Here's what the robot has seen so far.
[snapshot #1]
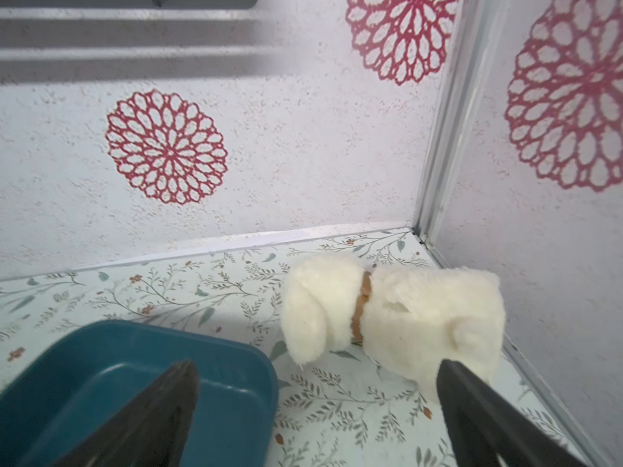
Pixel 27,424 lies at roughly 10.2 inches from the camera.
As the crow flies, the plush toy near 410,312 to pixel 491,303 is 2.6 inches.
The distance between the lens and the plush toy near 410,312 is 9.1 inches.
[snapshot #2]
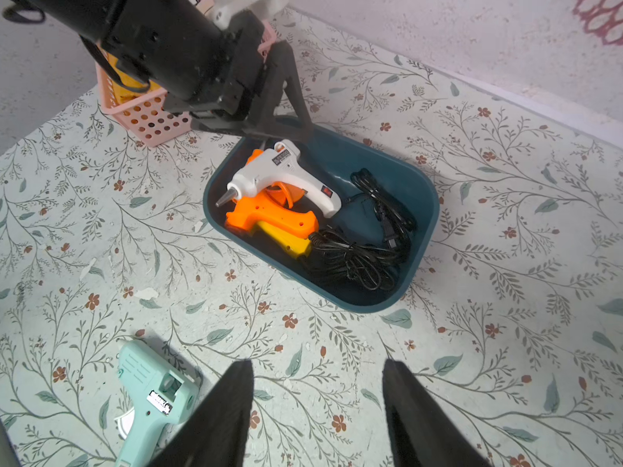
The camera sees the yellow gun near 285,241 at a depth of 12.5 inches.
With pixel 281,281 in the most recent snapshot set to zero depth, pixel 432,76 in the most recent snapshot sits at 3.8 inches.
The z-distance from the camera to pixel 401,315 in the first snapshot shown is 9.3 inches.
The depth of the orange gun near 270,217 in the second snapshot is 12.4 inches.
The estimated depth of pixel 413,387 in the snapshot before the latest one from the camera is 11.7 inches.
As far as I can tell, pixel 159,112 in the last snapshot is 15.2 inches from the camera.
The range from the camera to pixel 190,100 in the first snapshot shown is 15.0 inches.
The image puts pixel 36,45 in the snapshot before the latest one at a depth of 12.7 inches.
